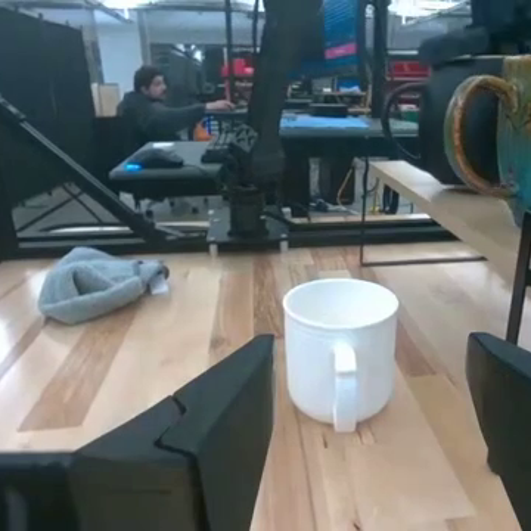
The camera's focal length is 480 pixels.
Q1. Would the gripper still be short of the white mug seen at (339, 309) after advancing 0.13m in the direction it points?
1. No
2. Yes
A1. 2

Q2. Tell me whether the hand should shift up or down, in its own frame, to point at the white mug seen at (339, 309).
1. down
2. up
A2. 1

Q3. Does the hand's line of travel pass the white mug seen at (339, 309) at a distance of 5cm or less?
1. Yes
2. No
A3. 2

